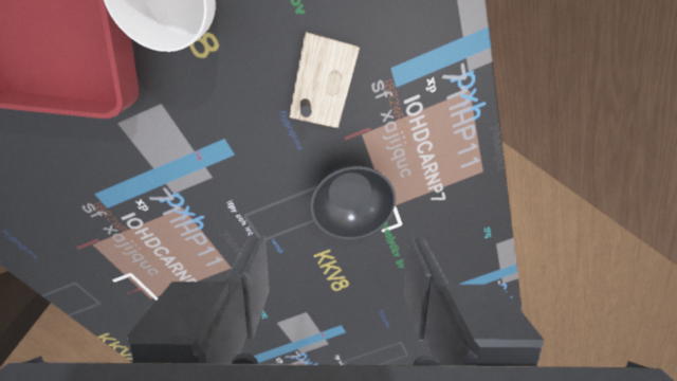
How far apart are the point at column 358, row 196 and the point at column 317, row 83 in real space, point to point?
0.158m
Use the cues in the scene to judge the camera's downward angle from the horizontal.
58 deg
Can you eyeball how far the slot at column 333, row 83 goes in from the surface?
0.005m
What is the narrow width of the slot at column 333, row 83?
0.015m
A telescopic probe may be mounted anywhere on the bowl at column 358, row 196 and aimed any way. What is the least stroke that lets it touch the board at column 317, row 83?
0.046m
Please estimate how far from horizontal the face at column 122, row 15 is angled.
88 deg
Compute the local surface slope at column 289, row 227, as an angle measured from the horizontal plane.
0 deg
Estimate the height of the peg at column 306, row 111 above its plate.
0.029m
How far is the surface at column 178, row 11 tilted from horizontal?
0 deg
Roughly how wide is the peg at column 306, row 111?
0.012m
